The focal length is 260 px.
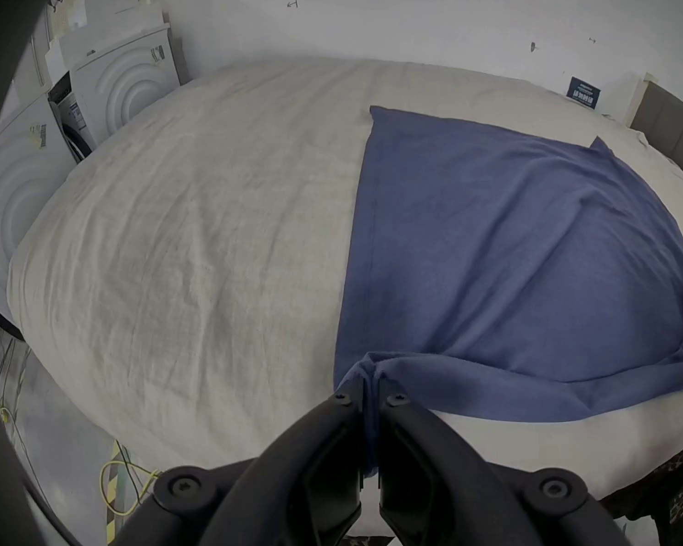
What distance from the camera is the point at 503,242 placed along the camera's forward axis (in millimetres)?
213

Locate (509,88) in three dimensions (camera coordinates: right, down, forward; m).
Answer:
(0.502, -0.576, 0.551)

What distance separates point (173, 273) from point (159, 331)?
0.195 ft

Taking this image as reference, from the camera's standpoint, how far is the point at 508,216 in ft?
0.759

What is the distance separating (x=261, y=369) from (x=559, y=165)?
0.478 m

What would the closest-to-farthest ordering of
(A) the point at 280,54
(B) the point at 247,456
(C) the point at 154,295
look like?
(B) the point at 247,456, (C) the point at 154,295, (A) the point at 280,54

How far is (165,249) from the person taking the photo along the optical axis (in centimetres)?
23.9

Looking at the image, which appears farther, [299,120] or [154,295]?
[299,120]

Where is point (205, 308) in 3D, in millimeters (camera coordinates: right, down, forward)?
(-113, 29, 197)

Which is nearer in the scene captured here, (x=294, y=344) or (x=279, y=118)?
(x=294, y=344)

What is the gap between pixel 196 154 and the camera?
1.134 feet

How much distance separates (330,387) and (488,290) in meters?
0.141

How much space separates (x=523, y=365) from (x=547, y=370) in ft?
0.078

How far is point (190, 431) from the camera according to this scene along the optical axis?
14.5 centimetres

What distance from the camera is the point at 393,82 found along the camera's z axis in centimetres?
49.5

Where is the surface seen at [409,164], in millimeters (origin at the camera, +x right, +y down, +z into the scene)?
(79, -129, 283)

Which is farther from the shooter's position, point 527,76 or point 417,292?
point 527,76

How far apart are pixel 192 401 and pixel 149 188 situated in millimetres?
319

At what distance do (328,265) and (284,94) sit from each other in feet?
1.551

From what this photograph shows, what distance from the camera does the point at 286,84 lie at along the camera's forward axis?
0.527 metres

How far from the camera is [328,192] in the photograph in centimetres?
26.5

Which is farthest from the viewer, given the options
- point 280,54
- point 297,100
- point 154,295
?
point 280,54

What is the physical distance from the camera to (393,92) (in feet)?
1.455
